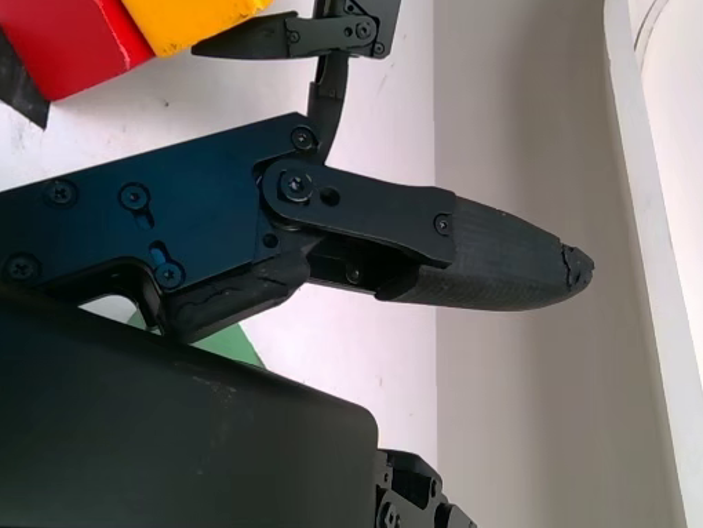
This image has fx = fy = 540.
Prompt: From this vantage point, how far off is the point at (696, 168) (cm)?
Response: The depth is 87.1 cm.

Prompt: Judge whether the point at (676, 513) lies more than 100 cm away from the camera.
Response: no

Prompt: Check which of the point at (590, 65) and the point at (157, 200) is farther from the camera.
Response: It would be the point at (590, 65).

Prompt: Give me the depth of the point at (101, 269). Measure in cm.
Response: That's 7.4 cm.

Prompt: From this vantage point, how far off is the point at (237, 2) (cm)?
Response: 18.0 cm, roughly.

